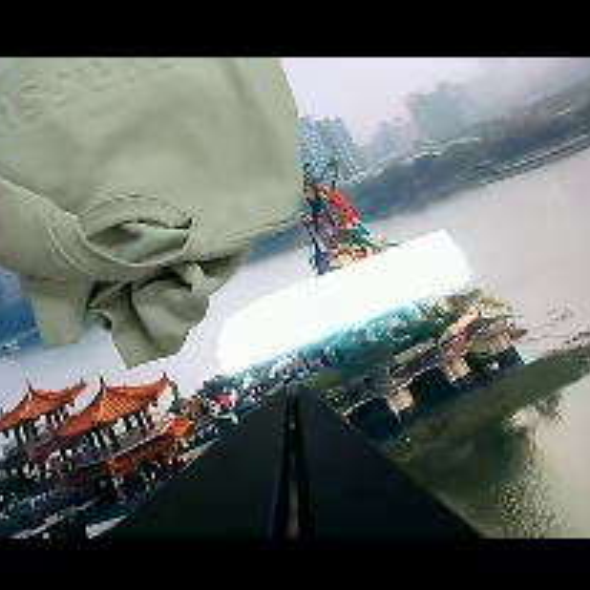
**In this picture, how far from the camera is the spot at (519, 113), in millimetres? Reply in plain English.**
Looking through the camera, the spot at (519, 113) is about 772 mm away.

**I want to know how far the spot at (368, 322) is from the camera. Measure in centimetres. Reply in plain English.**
Relative to the camera, the spot at (368, 322) sits at a depth of 65.6 cm.

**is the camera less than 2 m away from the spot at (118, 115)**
Yes.

